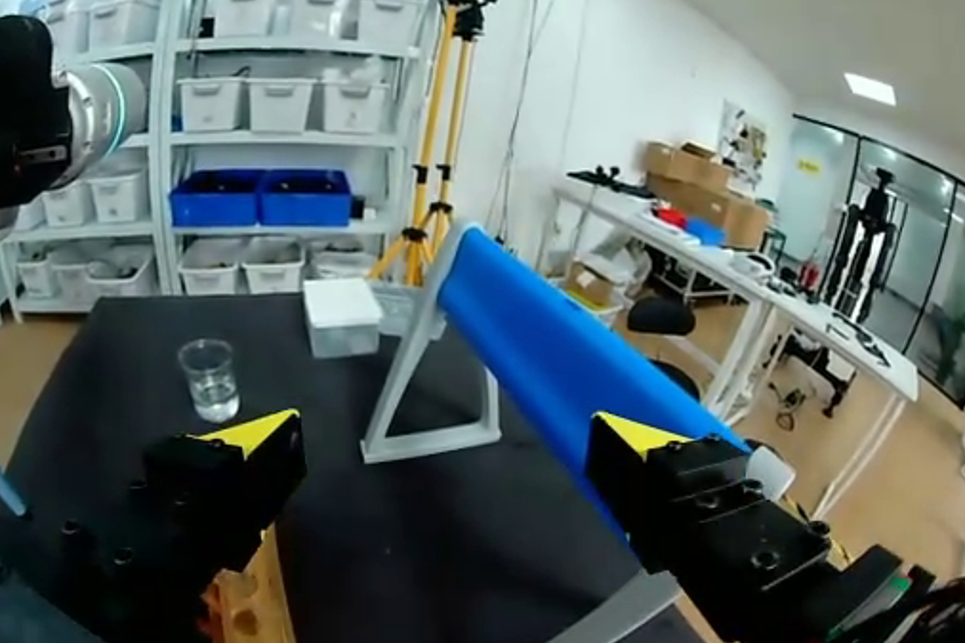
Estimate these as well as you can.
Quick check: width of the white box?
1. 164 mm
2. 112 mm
2
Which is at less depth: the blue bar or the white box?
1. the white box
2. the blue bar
2
